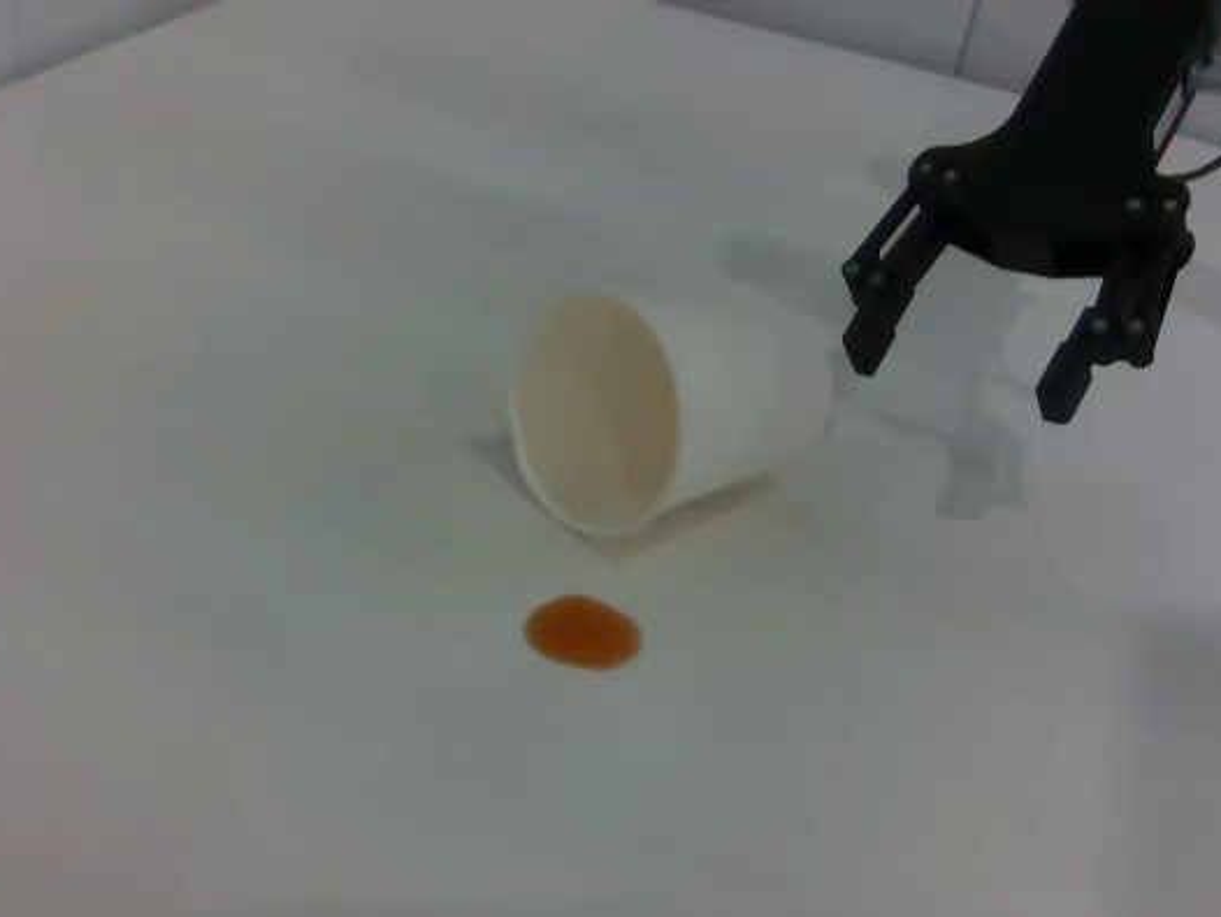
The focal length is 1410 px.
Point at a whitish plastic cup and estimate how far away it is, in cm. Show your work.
Pixel: (653, 405)
Endpoints: (511, 415), (825, 420)
Size in pixels = sqrt((825 - 511)^2 + (420 - 415)^2) = 314 px
Physical size: about 9.4 cm
Distance from the camera = focal length * physical size / size in pixels = 1410 * 9.4 / 314 = 42.2 cm
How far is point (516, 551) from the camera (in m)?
0.41
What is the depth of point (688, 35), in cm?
84.5
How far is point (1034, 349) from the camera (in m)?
0.57
